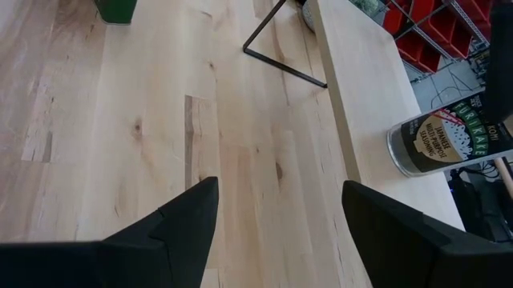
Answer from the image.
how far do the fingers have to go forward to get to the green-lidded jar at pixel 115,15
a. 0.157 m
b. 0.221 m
b.
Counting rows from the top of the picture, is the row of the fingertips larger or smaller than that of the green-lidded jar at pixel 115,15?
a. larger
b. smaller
a.
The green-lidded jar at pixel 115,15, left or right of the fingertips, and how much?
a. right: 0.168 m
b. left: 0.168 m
b.
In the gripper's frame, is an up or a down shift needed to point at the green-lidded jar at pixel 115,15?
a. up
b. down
a.
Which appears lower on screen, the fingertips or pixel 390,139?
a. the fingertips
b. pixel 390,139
a.
